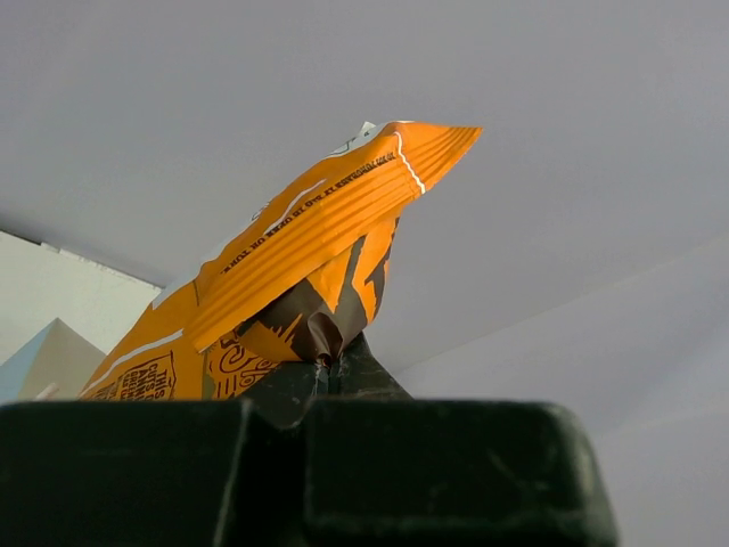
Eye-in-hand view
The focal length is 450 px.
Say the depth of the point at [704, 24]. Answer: 42.0 centimetres
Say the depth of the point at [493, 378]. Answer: 89.1 centimetres
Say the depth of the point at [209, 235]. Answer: 60.1 centimetres
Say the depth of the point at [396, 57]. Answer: 42.1 centimetres
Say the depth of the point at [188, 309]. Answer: 12.6 centimetres
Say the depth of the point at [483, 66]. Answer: 43.6 centimetres
